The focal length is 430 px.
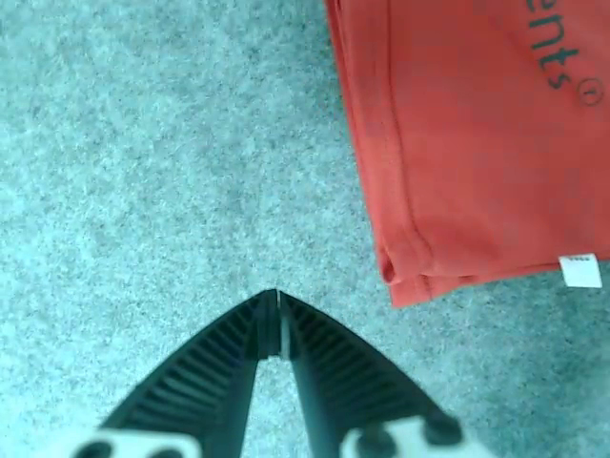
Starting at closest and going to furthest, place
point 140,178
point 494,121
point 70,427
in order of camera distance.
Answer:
1. point 494,121
2. point 140,178
3. point 70,427

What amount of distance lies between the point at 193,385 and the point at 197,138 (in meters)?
0.128

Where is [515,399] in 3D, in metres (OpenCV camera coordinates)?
(0.113, 0.090, 0.231)

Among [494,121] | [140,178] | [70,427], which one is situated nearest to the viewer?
[494,121]

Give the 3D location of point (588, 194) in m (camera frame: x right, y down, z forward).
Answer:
(0.123, -0.016, 0.187)

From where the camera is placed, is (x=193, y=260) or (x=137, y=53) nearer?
(x=137, y=53)

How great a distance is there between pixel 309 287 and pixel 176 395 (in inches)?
5.13

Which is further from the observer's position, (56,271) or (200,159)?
(56,271)

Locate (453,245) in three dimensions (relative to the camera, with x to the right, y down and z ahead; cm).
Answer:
(6.7, 0.7, 19.3)

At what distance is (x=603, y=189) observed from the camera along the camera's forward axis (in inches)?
7.31

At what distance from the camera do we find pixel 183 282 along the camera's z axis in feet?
0.713

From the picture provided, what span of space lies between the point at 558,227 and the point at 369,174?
3.41 inches

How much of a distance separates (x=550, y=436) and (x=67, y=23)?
316mm

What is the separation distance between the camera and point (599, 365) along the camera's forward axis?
22.4 centimetres

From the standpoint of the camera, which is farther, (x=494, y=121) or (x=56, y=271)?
(x=56, y=271)

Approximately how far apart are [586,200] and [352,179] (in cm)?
10.2

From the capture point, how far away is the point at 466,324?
0.720 ft

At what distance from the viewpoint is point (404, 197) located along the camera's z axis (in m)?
0.192

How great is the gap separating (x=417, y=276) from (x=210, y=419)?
14.0 cm

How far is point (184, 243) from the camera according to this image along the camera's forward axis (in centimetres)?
21.0

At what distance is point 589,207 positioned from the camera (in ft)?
0.618

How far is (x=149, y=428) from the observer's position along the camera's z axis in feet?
0.260

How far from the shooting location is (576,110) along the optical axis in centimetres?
17.8
